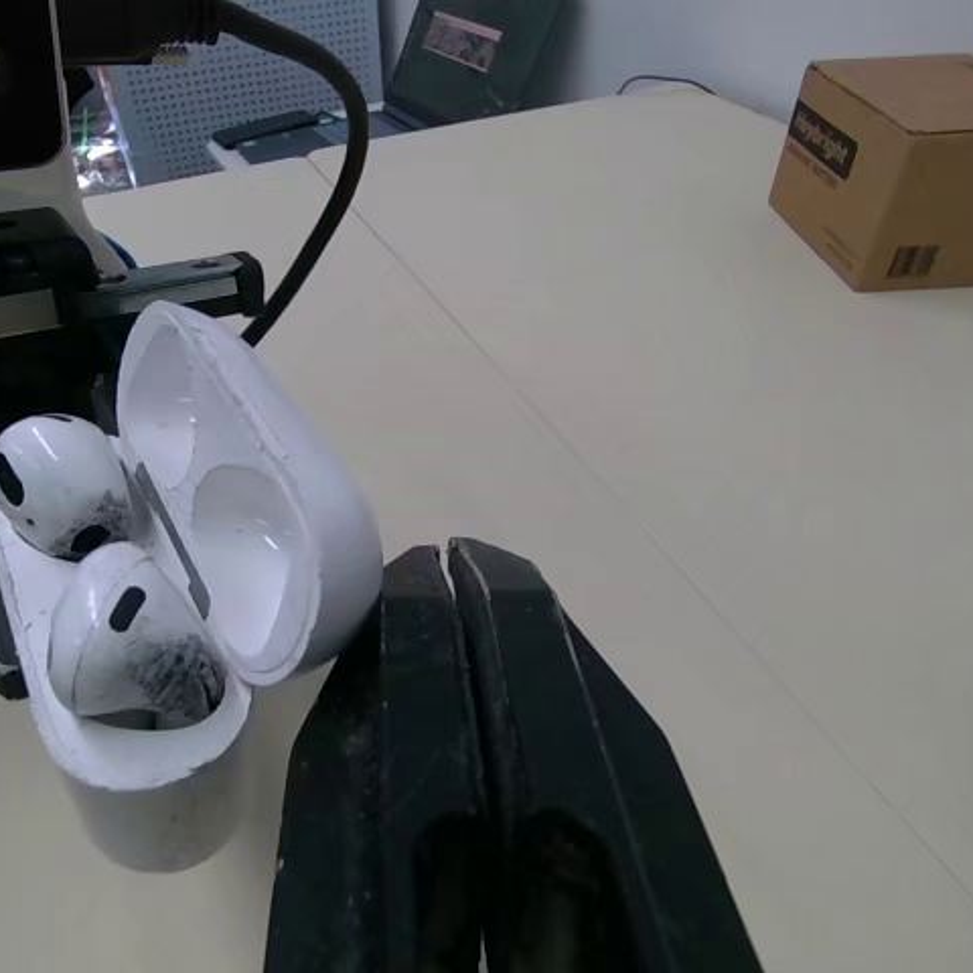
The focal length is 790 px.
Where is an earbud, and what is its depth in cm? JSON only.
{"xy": [57, 471], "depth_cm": 8.8}
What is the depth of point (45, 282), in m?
0.148
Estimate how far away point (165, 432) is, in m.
0.098
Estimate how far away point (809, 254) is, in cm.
49.9
